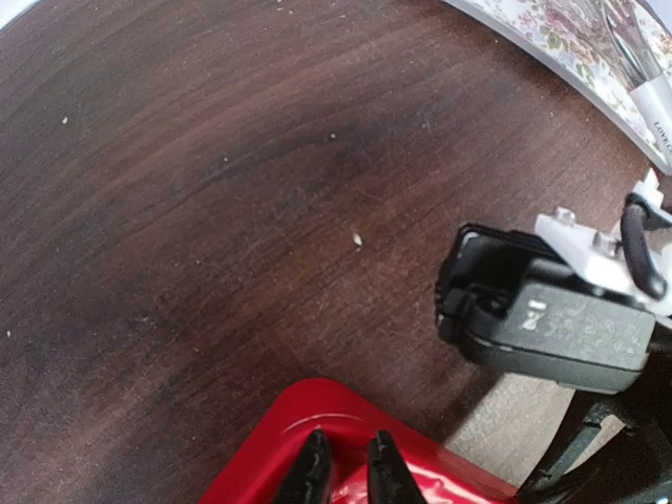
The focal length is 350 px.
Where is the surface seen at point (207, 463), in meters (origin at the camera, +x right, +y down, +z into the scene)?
(-0.067, 0.097, 0.144)

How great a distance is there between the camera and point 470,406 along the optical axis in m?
0.167

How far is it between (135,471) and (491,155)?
256 mm

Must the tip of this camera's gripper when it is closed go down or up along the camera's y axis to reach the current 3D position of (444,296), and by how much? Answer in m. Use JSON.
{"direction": "up", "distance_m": 0.046}

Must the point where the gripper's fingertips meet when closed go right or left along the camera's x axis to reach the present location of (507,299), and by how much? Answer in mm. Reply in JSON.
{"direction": "right", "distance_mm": 31}

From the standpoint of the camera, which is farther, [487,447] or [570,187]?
[570,187]

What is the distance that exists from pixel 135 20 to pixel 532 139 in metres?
0.256

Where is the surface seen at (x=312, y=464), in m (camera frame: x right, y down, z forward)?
(-0.008, 0.047, 0.074)

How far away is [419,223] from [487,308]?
4.34 inches

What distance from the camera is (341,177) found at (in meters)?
0.166

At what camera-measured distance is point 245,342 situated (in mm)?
153

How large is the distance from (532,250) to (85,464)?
21.8 centimetres

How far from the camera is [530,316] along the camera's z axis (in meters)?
0.060

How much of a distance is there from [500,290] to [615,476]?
80mm

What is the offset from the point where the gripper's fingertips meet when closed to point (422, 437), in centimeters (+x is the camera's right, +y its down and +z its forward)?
(3.5, 2.7, 5.4)

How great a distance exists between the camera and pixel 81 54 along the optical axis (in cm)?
14.9

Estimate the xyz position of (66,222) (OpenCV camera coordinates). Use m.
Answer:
(-0.143, -0.021, 0.143)

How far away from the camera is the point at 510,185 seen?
18.1 centimetres

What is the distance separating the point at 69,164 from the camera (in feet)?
0.475

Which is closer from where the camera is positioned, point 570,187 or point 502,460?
point 502,460

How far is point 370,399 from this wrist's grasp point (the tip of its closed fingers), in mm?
68

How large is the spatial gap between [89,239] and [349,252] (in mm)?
130

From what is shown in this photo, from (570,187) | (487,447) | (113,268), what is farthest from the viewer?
(570,187)

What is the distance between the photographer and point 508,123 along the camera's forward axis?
0.186 metres

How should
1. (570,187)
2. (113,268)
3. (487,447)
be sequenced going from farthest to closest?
(570,187), (487,447), (113,268)

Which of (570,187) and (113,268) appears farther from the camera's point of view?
(570,187)

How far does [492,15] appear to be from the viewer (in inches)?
7.26
